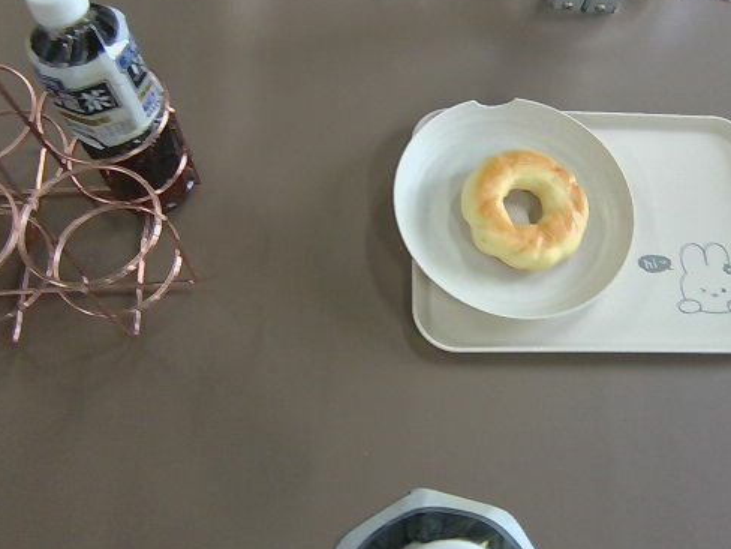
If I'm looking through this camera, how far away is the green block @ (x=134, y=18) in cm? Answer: No green block in view.
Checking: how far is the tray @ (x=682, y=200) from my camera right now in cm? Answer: About 59.1cm.
